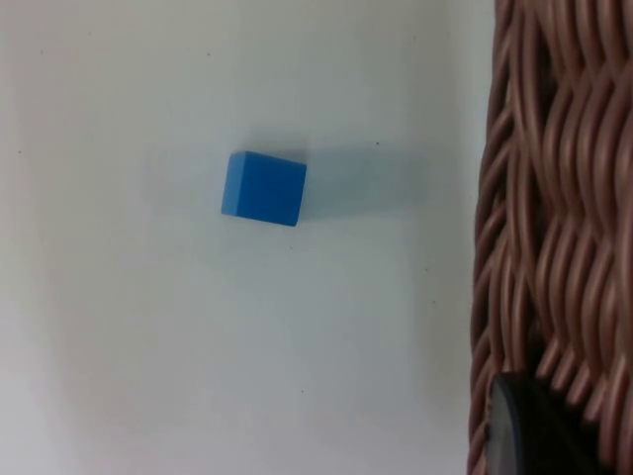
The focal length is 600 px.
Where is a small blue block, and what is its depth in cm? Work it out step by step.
Position in the image: (264, 185)
Edges: (225, 180), (301, 194)
Apparent size = √((301 - 225)² + (194 - 180)²) = 77 px
Actual size ≈ 3.6 cm
Depth = focal length × actual size / apparent size = 600 × 3.6 / 77 = 28.1 cm
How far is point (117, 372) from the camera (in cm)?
27.6
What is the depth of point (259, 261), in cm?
29.8
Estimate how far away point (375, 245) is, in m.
0.32
